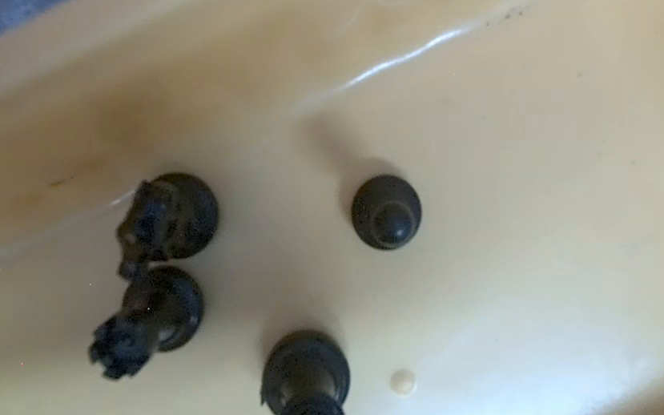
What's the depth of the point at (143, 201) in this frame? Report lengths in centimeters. 9.6 cm
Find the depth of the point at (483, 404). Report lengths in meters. 0.130 m
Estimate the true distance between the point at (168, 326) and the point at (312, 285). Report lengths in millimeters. 32 mm
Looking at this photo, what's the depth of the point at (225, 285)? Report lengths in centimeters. 12.7 cm
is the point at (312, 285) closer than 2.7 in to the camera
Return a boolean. False
